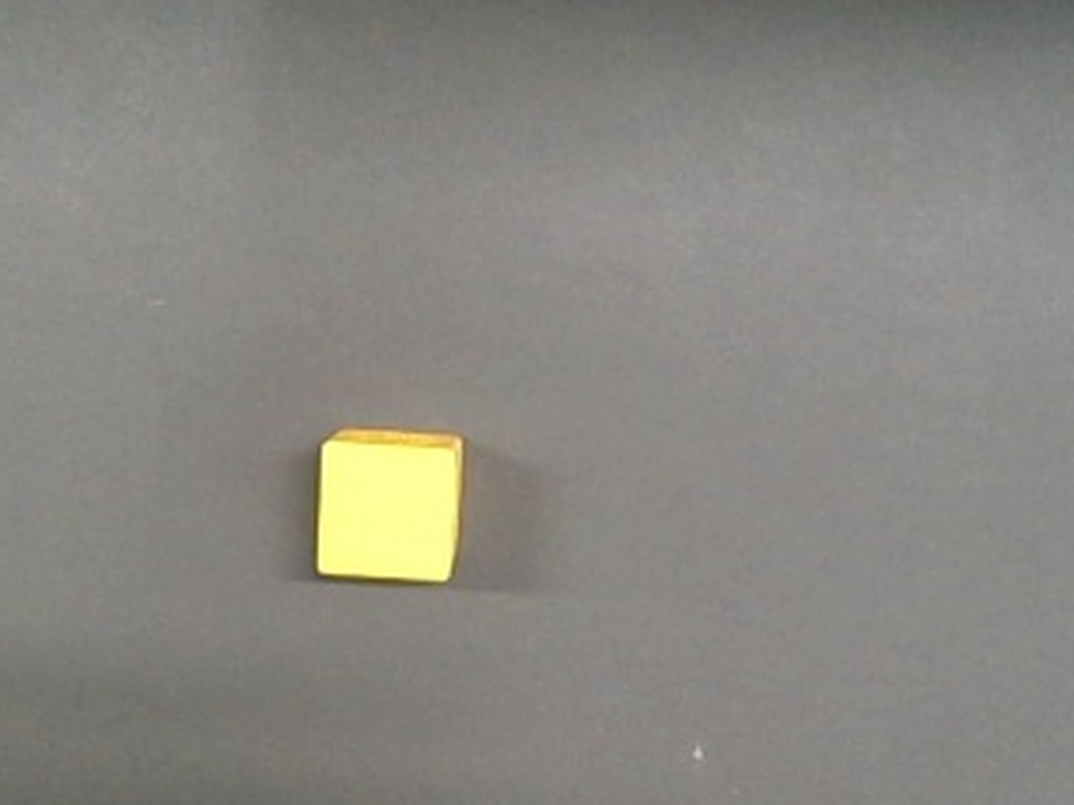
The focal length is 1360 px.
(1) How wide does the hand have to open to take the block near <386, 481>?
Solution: approx. 52mm
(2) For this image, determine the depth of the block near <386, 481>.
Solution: approx. 499mm
